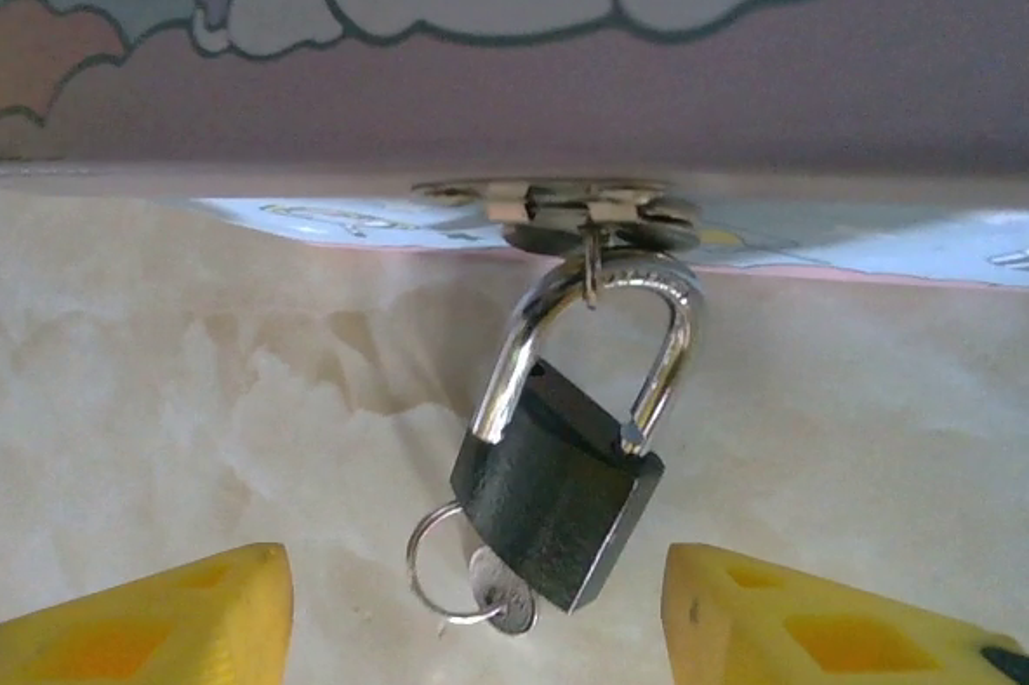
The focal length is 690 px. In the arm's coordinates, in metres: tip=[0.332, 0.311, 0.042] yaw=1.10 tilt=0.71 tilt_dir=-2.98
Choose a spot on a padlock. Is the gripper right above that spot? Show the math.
Padlock: at (560, 503)
Where the gripper would land: (519, 555)
Error right in the picture ≈ 0.007 m
Error up in the picture ≈ 0.009 m
Picture right, in the arm's axes = (cos(yaw), sin(yaw)) = (cos(1.10), sin(1.10)) = (0.454, 0.891)
Picture up, in the arm's axes = (-sin(yaw), cos(yaw)) = (-0.891, 0.454)
Move = error right · picture right + error up · picture up = 0.007 · (0.454, 0.891) + 0.009 · (-0.891, 0.454) = (-0.005, 0.010) m
Target = tip + move = (0.332, 0.311) + (-0.005, 0.010) = (0.327, 0.321) m
Distance to move = √((-0.005)² + 0.010²) = 0.011 m
Lined up (within 0.02 m)? 0.011 < 0.02, so yes
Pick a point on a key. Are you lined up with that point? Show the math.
Key: at (504, 600)
Where the gripper would land: (519, 555)
Error right in the picture ≈ -0.011 m
Error up in the picture ≈ -0.012 m
Picture right, in the arm's axes = (cos(yaw), sin(yaw)) = (cos(1.10), sin(1.10)) = (0.454, 0.891)
Picture up, in the arm's axes = (-sin(yaw), cos(yaw)) = (-0.891, 0.454)
Move = error right · picture right + error up · picture up = -0.011 · (0.454, 0.891) + (-0.012) · (-0.891, 0.454) = (0.006, -0.015) m
Target = tip + move = (0.332, 0.311) + (0.006, -0.015) = (0.338, 0.296) m
Distance to move = √(0.006² + (-0.015)²) = 0.016 m
Lined up (within 0.02 m)? 0.016 < 0.02, so yes
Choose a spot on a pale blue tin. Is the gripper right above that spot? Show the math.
Pale blue tin: at (440, 87)
Where the gripper would land: (519, 555)
Error right in the picture ≈ 0.017 m (as if seen from straight overhead; perspective puts the point's pixel left of the landing spot)
Error up in the picture ≈ 0.050 m
Picture right, in the arm's axes = (cos(yaw), sin(yaw)) = (cos(1.10), sin(1.10)) = (0.454, 0.891)
Picture up, in the arm's axes = (-sin(yaw), cos(yaw)) = (-0.891, 0.454)
Move = error right · picture right + error up · picture up = 0.017 · (0.454, 0.891) + 0.050 · (-0.891, 0.454) = (-0.037, 0.038) m
Target = tip + move = (0.332, 0.311) + (-0.037, 0.038) = (0.295, 0.349) m
Distance to move = √((-0.037)² + 0.038²) = 0.053 m
Lined up (within 0.02 m)? 0.053 ≥ 0.02, so no
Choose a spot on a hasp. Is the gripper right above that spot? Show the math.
Hasp: at (586, 209)
Where the gripper would land: (519, 555)
Error right in the picture ≈ 0.023 m
Error up in the picture ≈ 0.043 m
Picture right, in the arm's axes = (cos(yaw), sin(yaw)) = (cos(1.10), sin(1.10)) = (0.454, 0.891)
Picture up, in the arm's axes = (-sin(yaw), cos(yaw)) = (-0.891, 0.454)
Move = error right · picture right + error up · picture up = 0.023 · (0.454, 0.891) + 0.043 · (-0.891, 0.454) = (-0.028, 0.040) m
Target = tip + move = (0.332, 0.311) + (-0.028, 0.040) = (0.304, 0.351) m
Distance to move = √((-0.028)² + 0.040²) = 0.049 m
Lined up (within 0.02 m)? 0.049 ≥ 0.02, so no
